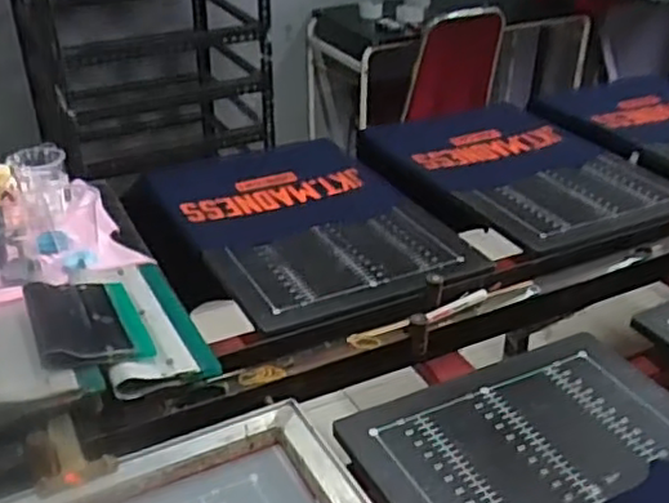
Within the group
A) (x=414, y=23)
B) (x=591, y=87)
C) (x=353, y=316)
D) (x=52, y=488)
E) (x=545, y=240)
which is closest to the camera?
(x=52, y=488)

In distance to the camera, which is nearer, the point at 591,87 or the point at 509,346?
the point at 509,346

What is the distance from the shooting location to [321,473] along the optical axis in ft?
2.509

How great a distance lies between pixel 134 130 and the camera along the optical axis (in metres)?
2.505

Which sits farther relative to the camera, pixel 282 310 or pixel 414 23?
pixel 414 23

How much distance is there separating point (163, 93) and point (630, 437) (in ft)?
6.597

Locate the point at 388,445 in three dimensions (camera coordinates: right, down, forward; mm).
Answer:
(61, 219, 842)

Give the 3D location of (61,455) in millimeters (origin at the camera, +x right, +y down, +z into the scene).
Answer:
(-285, 213, 779)

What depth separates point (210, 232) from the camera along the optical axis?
4.108 ft

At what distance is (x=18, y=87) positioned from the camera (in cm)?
228.7

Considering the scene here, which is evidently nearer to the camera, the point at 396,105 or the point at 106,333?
the point at 106,333

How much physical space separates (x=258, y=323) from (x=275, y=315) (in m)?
0.031

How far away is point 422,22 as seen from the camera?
2.371 metres

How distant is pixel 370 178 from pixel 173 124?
4.352 ft

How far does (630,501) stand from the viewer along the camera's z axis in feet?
2.525

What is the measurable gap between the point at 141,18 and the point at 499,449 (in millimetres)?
1885

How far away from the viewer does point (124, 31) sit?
2.305m

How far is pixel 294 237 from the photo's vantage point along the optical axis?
125.0 cm

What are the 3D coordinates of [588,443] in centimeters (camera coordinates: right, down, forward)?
(28.5, 21.5, 83.8)

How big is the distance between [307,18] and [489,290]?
1.744 metres

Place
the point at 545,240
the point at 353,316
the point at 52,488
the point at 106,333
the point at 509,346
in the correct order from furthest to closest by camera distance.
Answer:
the point at 509,346 > the point at 545,240 > the point at 353,316 > the point at 106,333 > the point at 52,488

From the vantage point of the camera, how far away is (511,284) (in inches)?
43.40

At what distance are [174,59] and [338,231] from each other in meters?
1.422
